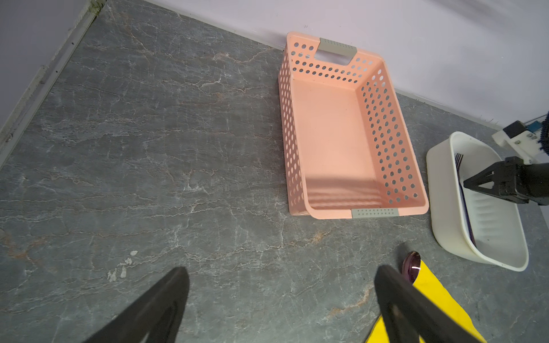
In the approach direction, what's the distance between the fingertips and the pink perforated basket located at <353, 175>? 26.3cm
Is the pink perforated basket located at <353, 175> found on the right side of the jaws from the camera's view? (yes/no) yes
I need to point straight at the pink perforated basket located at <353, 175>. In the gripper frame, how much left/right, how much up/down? right: 15.0cm, down: 8.9cm
